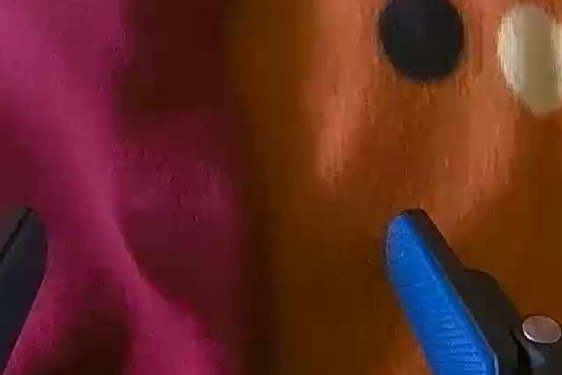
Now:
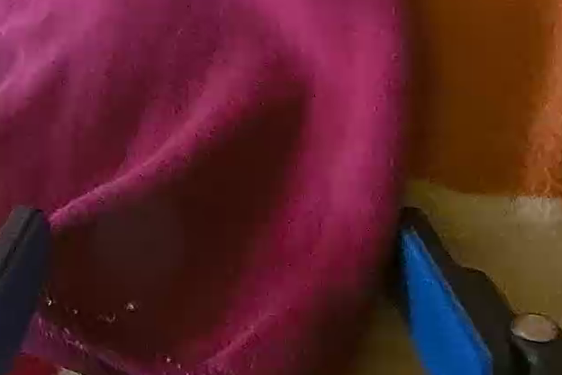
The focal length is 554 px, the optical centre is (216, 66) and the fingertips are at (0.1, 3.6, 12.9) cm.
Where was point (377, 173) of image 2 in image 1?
out of view
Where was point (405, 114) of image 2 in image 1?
[242, 372]
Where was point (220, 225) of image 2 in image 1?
out of view
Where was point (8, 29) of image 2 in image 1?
out of view
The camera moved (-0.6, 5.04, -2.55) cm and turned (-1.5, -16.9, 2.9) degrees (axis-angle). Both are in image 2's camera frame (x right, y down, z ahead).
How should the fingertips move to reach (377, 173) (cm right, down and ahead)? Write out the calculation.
In image 1: out of view, so can't triangulate
Depth by eye ~ 11.3 cm
Right of the camera ~ 3.4 cm
Down from the camera ~ 2.3 cm
Offset = (right, down, depth) - fingertips = (3.4, 2.3, 11.3) - (0.1, 3.6, 12.9) = (3.3, -1.3, -1.6) cm
Between the fingers? maybe
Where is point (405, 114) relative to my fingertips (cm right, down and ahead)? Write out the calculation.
In image 1: (242, 372)
Lens distortion: too large to triangulate
Depth by eye ~ 11.9 cm
Right of the camera ~ 4.2 cm
Down from the camera ~ 1.1 cm
Offset = (right, down, depth) - fingertips = (4.2, 1.1, 11.9) - (0.1, 3.6, 12.9) = (4.1, -2.5, -1.0) cm
Between the fingers? no
